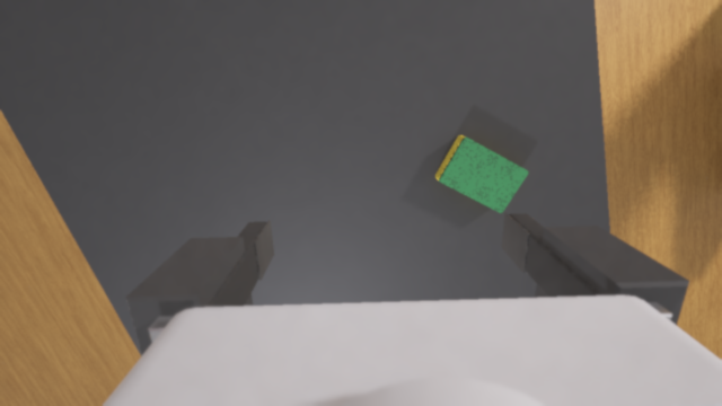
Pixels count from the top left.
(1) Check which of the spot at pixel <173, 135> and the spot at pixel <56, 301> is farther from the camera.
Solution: the spot at pixel <56, 301>
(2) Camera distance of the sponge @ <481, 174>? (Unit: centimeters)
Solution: 45.2cm
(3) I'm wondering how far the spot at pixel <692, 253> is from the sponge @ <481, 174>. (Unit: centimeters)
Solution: 170.2cm
